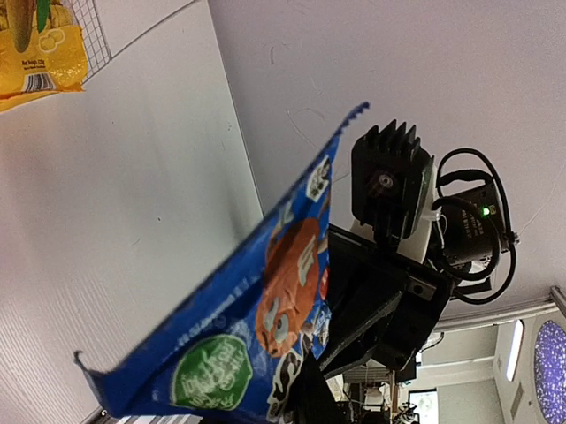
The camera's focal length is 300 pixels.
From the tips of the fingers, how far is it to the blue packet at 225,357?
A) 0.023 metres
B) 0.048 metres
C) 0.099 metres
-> B
